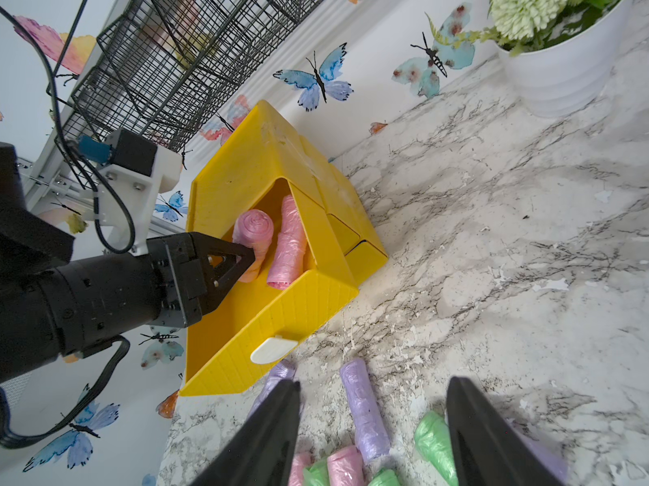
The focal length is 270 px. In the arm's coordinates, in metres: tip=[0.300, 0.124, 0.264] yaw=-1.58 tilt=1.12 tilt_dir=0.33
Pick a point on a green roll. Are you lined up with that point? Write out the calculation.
Green roll: pixel (433, 434)
Going straight down, the gripper lands at: (512, 413)
Gap right in the picture ~ -0.075 m
Gap up in the picture ~ -0.019 m
Picture right, in the arm's axes = (cos(yaw), sin(yaw)) = (cos(-1.58), sin(-1.58)) = (-0.009, -1.000)
Picture up, in the arm's axes = (-sin(yaw), cos(yaw)) = (1.000, -0.009)
Move = gap right * picture right + gap up * picture up = -0.075 * (-0.009, -1.000) + (-0.019) * (1.000, -0.009) = (-0.018, 0.075) m
Goal = tip + move = (0.300, 0.124) + (-0.018, 0.075) = (0.282, 0.199) m
Length of the move = sqrt((-0.018)**2 + 0.075**2) = 0.077 m
Lined up (within 0.02 m)? 0.077 >= 0.02, so no
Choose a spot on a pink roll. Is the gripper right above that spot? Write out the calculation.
Pink roll: pixel (254, 227)
Going straight down, the gripper lands at: (512, 413)
Gap right in the picture ~ -0.173 m
Gap up in the picture ~ 0.155 m
Picture right, in the arm's axes = (cos(yaw), sin(yaw)) = (cos(-1.58), sin(-1.58)) = (-0.009, -1.000)
Picture up, in the arm's axes = (-sin(yaw), cos(yaw)) = (1.000, -0.009)
Move = gap right * picture right + gap up * picture up = -0.173 * (-0.009, -1.000) + 0.155 * (1.000, -0.009) = (0.157, 0.172) m
Goal = tip + move = (0.300, 0.124) + (0.157, 0.172) = (0.457, 0.296) m
Length of the move = sqrt(0.157**2 + 0.172**2) = 0.233 m
Lined up (within 0.02 m)? 0.233 >= 0.02, so no
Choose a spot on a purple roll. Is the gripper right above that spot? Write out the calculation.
Purple roll: pixel (373, 441)
Going straight down, the gripper lands at: (512, 413)
Gap right in the picture ~ -0.150 m
Gap up in the picture ~ -0.026 m
Picture right, in the arm's axes = (cos(yaw), sin(yaw)) = (cos(-1.58), sin(-1.58)) = (-0.009, -1.000)
Picture up, in the arm's axes = (-sin(yaw), cos(yaw)) = (1.000, -0.009)
Move = gap right * picture right + gap up * picture up = -0.150 * (-0.009, -1.000) + (-0.026) * (1.000, -0.009) = (-0.025, 0.150) m
Goal = tip + move = (0.300, 0.124) + (-0.025, 0.150) = (0.275, 0.274) m
Length of the move = sqrt((-0.025)**2 + 0.150**2) = 0.152 m
Lined up (within 0.02 m)? 0.152 >= 0.02, so no
